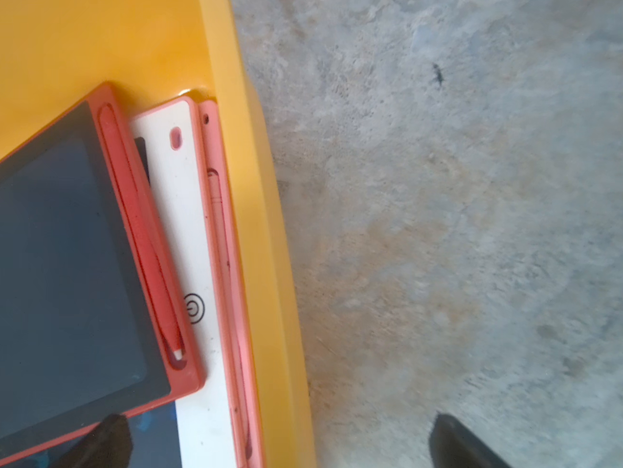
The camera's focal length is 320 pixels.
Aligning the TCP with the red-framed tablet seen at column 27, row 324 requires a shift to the left.
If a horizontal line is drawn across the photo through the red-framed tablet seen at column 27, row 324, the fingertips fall below it.
